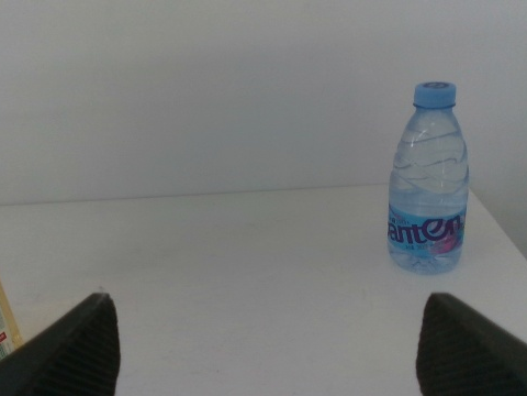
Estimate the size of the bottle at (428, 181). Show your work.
Real size ≈ 16.5 cm
Edge pixels: (426, 273), (431, 83)
Size in the image = √((431 − 426)² + (273 − 83)²) = 190 px
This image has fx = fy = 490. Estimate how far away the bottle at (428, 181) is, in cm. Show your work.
Depth = focal length × real size ÷ size in the image = 490 × 16.5 ÷ 190 = 42.6 cm
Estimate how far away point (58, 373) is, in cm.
8.7
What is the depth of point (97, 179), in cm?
64.5
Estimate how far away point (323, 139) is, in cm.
60.4
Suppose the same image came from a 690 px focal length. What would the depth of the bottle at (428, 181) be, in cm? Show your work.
Depth = focal length × real size ÷ size in the image = 690 × 16.5 ÷ 190 = 59.9 cm
